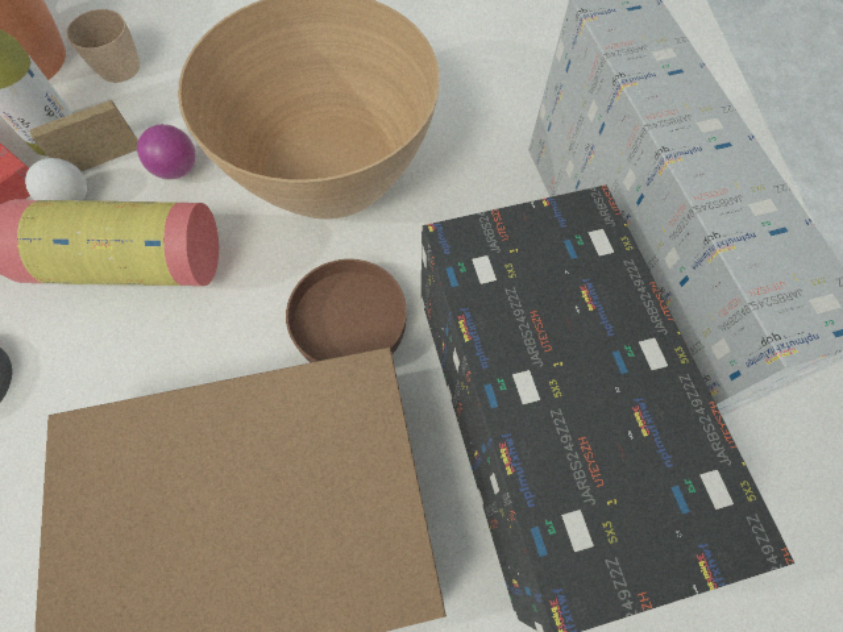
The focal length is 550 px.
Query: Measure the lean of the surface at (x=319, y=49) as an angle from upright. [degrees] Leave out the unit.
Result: 21
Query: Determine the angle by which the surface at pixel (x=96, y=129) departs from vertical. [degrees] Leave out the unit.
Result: 0
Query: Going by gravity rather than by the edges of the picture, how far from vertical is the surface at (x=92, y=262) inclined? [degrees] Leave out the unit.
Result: 32
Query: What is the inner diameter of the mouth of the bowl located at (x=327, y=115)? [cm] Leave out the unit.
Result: 17.4
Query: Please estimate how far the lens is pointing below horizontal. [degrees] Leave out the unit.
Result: 66
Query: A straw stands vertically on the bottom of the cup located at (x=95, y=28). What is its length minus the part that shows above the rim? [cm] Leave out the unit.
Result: 3.9
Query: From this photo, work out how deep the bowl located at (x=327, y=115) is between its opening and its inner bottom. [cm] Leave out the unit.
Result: 9.0
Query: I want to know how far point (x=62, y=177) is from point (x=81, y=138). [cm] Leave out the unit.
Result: 4.0
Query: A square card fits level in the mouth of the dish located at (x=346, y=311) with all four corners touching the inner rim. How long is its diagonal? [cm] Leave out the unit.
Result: 8.2
